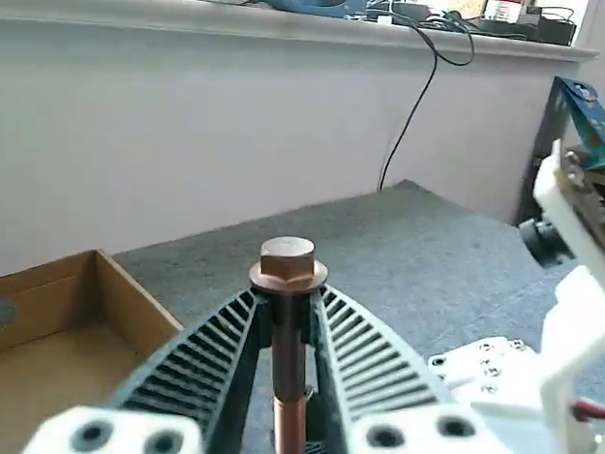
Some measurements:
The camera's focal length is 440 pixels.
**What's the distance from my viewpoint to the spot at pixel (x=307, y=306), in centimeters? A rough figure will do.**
About 12 centimeters.

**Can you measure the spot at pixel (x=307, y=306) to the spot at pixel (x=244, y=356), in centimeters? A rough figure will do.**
About 3 centimeters.

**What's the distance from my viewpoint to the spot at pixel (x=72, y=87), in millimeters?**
About 399 millimeters.

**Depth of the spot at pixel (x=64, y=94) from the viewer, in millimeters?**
About 397 millimeters.

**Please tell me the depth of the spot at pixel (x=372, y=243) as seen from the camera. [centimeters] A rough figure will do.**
About 57 centimeters.

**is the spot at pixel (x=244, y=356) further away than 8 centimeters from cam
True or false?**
True.

